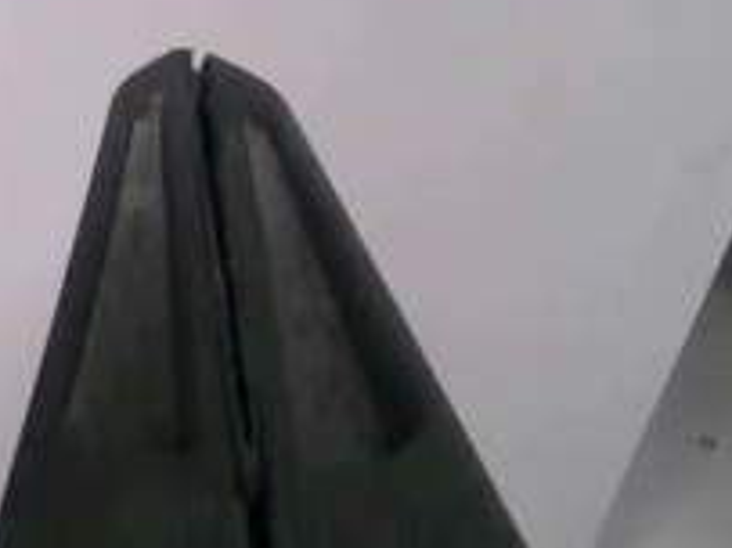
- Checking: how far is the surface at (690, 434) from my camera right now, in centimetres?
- 65.3 centimetres
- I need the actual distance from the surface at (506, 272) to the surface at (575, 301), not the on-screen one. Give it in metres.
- 0.030 metres
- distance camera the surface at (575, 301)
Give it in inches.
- 15.7 inches
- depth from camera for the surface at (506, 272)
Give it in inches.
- 15.1 inches
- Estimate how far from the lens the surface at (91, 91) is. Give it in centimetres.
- 29.9 centimetres
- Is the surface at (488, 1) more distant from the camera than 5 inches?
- yes
